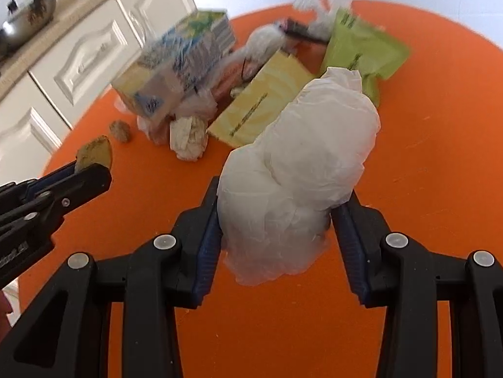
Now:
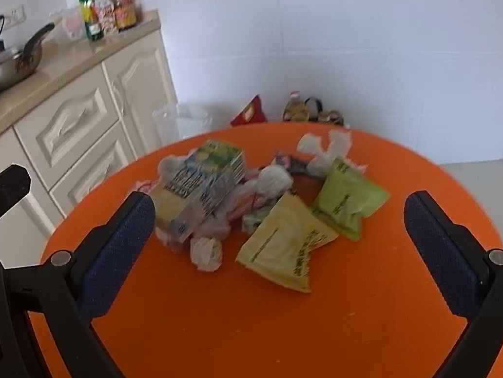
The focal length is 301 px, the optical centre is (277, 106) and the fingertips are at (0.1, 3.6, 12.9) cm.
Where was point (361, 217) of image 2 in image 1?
[378, 79]
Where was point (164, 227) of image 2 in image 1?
[138, 109]
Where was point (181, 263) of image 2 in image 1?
[164, 155]
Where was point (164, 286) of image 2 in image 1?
[144, 182]
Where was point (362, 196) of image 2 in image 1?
[377, 53]
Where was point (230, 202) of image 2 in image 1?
[215, 75]
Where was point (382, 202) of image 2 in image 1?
[404, 60]
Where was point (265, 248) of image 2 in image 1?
[250, 119]
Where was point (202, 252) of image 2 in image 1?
[178, 134]
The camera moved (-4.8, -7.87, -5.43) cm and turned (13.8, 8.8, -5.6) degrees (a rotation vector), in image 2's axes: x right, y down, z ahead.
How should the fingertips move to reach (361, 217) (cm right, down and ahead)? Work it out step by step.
In image 1: (378, 79)
Lens distortion: too large to triangulate
Estimated depth: about 31.0 cm
Right of the camera: about 9.5 cm
Down from the camera: about 12.4 cm
From the fingertips = (right, down, depth) - fingertips = (9.5, 12.4, 31.0) - (0.1, 3.6, 12.9) = (9.4, 8.8, 18.1) cm
Would the fingertips close on that exact spot? no
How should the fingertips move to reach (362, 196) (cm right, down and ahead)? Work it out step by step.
In image 1: (377, 53)
Lens distortion: too large to triangulate
Estimated depth: about 32.2 cm
Right of the camera: about 9.7 cm
Down from the camera: about 10.2 cm
From the fingertips = (right, down, depth) - fingertips = (9.7, 10.2, 32.2) - (0.1, 3.6, 12.9) = (9.6, 6.6, 19.3) cm
Would the fingertips close on that exact spot? no
